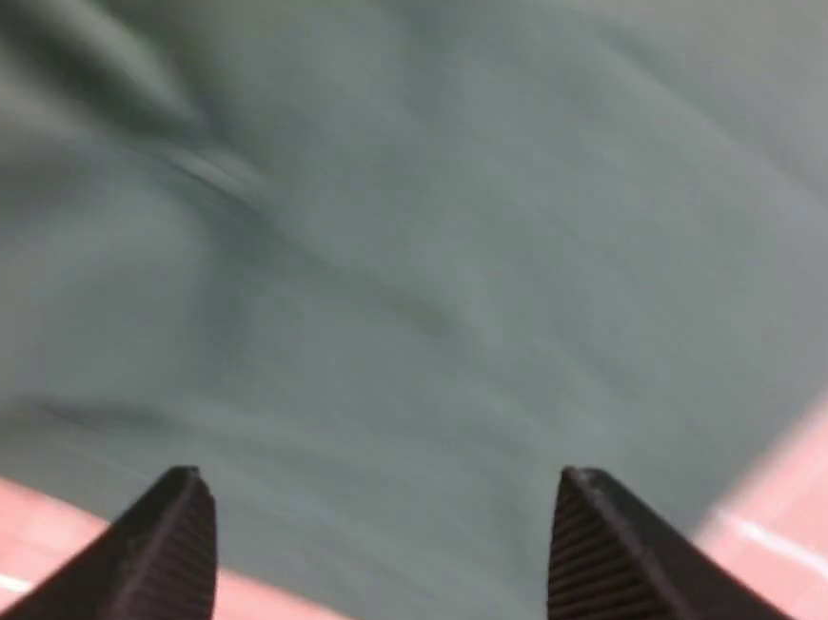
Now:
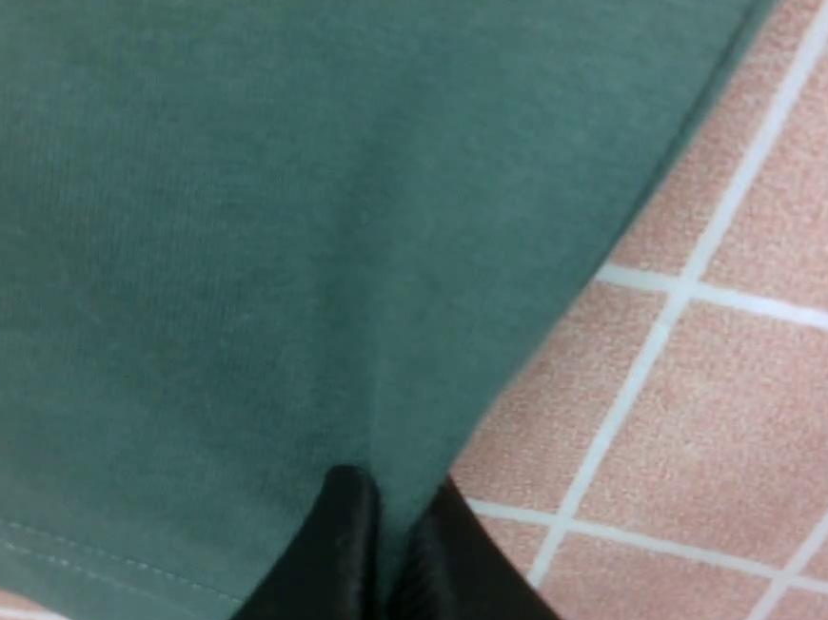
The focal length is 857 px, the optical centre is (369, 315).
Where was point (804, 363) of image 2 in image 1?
[809, 593]
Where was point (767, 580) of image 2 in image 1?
out of view
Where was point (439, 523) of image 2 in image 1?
on the gripper
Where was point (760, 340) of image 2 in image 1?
[793, 577]
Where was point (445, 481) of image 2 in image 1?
on the gripper
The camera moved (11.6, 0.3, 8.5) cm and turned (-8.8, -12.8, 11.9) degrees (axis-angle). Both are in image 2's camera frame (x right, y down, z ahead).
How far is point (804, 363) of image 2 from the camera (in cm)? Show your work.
Match in image 1: (809, 593)
Lens distortion: small
Without the rotation = (809, 593) rotated by (8.8, 12.8, -11.9) degrees = (1110, 358)
Shift in x = 1110 − 804 = 306 px
Pixels from centre = 1110 − 369 = 741 px
Depth = (focal length × move right − pixels from centre × move ahead) / shift = (857 × 11.6 − 741 × 8.5) / 306 = (9941.2 − 6298.5) / 306 = 3642.7 / 306 = 11.9 cm
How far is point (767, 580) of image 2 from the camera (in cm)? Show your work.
Match in image 1: out of view, so can't triangulate
Estimated depth ≈ 14.6 cm
